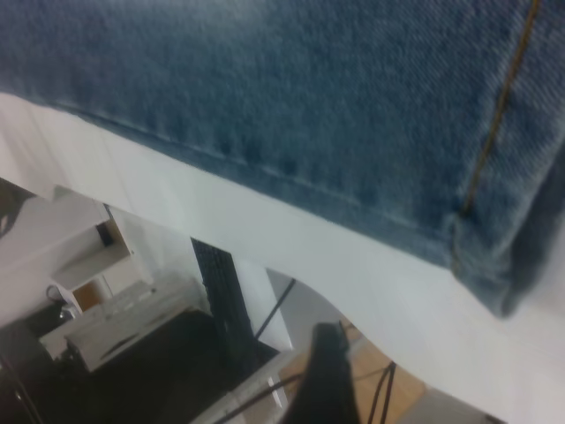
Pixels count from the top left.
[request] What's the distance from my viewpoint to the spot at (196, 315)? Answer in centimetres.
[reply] 138.9 cm, roughly.
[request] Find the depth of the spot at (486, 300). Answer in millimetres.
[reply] Somewhere near 154 mm.
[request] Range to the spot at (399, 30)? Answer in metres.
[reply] Close to 0.135 m.
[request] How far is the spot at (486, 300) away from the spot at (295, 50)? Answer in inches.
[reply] That's roughly 3.7 in.
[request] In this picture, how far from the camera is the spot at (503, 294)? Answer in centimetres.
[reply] The spot at (503, 294) sits about 15.0 cm away.
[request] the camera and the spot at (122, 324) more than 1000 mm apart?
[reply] yes
